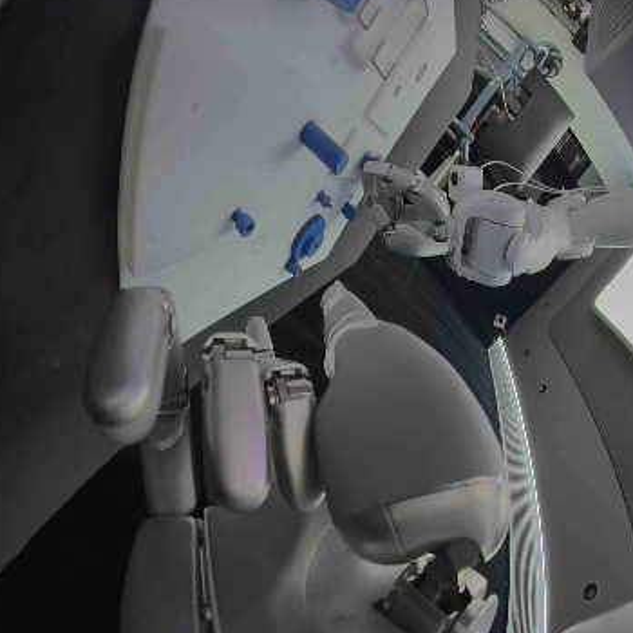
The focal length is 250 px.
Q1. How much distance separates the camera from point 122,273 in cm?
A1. 12.5

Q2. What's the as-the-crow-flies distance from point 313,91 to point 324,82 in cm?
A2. 1.8

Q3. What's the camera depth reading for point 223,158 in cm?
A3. 12.1

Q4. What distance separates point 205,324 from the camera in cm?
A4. 25.4

